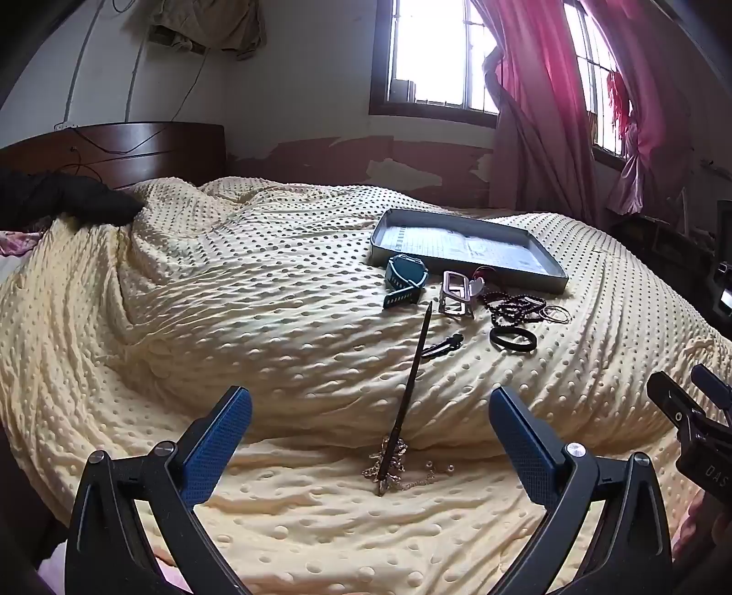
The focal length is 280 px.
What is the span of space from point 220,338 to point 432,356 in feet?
0.68

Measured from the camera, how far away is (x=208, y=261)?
0.36m

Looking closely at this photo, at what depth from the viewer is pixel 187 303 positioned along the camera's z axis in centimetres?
28.4

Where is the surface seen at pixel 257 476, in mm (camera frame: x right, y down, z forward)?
(-89, 135, 184)

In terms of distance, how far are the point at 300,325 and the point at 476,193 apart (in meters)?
1.28

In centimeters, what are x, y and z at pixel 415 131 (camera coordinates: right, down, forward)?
(23.1, -86.0, 116.0)

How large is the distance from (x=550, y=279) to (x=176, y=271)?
582 millimetres

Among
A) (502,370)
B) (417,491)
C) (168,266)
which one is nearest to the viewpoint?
(417,491)

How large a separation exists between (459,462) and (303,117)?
1575 mm

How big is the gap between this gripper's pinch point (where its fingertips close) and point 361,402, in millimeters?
107

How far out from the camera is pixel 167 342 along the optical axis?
0.25 metres

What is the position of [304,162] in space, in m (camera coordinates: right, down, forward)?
(-0.336, -0.778, 1.326)

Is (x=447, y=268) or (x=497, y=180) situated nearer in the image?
(x=447, y=268)

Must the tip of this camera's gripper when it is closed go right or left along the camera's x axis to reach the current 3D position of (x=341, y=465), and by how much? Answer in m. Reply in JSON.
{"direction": "left", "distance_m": 0.021}

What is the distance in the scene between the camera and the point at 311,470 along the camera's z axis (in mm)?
199

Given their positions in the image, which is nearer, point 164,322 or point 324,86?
point 164,322

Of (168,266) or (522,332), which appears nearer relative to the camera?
(522,332)

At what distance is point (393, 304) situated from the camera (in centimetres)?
31.1

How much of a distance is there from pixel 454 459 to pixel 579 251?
612 mm

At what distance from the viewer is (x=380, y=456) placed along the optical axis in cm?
21.2

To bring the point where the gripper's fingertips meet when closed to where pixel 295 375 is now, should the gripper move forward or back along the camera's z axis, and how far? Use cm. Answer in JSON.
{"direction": "forward", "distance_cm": 10.7}

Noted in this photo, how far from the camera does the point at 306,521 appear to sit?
0.499 ft

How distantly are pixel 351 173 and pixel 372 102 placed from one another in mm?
401

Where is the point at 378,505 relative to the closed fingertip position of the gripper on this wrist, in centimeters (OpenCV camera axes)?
(0.8, 11.0, 4.0)

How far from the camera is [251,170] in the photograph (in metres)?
1.39

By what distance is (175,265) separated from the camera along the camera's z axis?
13.90 inches

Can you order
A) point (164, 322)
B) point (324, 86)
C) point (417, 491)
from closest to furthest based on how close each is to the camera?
point (417, 491) < point (164, 322) < point (324, 86)
